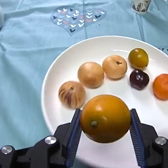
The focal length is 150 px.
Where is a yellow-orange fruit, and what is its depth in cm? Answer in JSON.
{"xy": [105, 118], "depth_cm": 9.2}
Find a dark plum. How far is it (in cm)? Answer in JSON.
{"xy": [138, 79], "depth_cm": 25.3}
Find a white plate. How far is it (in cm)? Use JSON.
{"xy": [158, 111], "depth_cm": 24.2}
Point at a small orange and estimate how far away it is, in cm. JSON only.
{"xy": [165, 86], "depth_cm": 23.8}
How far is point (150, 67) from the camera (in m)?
0.296
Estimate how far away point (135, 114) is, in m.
0.108
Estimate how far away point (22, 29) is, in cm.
35.8
